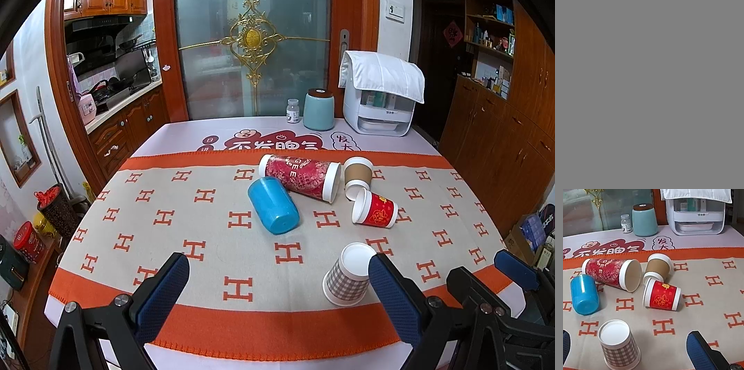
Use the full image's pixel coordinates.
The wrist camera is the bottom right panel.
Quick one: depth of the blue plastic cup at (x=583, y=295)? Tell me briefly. That's 409 millimeters.
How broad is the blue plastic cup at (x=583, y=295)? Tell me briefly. roughly 68 millimeters
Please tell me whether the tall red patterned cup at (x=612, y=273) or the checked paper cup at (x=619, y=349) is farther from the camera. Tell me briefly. the tall red patterned cup
